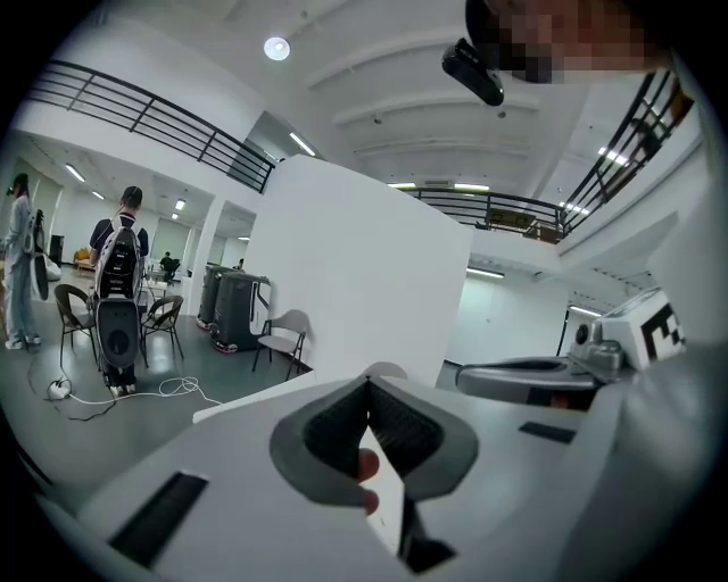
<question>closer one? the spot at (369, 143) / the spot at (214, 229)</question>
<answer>The spot at (214, 229)</answer>
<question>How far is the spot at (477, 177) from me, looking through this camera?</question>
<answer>About 4.66 m</answer>
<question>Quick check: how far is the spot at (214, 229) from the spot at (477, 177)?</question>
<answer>About 7.58 m</answer>
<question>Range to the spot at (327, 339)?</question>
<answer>About 2.03 m</answer>
